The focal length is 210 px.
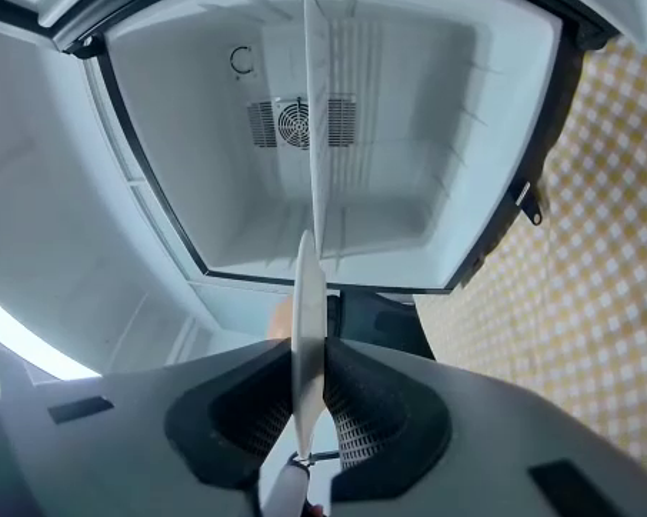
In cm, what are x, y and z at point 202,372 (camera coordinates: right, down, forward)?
(-4.0, 3.9, 6.3)

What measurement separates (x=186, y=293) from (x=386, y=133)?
8.067ft

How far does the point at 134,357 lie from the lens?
83.10 inches

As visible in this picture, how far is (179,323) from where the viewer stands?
110.49 inches

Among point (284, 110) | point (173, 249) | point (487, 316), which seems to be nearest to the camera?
point (487, 316)

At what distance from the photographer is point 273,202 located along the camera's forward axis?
0.47 m

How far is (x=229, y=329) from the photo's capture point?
2711 millimetres

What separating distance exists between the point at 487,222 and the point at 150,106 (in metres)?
0.43

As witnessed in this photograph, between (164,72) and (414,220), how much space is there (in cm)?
48.1

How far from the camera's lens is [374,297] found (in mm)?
1175

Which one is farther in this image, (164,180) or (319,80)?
(164,180)

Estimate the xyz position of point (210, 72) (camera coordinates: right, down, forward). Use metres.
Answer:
(-0.177, -0.291, 0.242)

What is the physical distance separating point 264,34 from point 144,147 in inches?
9.98

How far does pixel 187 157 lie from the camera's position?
25.5 cm

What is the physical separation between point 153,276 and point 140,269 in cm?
16.5

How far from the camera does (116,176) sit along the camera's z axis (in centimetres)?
106.9

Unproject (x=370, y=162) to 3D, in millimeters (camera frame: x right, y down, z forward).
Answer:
(93, -185, 389)

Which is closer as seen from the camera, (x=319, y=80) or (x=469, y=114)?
(x=319, y=80)

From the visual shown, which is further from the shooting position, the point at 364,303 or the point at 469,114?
the point at 364,303

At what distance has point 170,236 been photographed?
4.849ft

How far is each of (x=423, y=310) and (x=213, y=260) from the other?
492mm

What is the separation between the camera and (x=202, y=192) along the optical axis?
30.2 cm

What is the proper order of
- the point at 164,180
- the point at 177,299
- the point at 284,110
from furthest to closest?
the point at 177,299 > the point at 284,110 > the point at 164,180
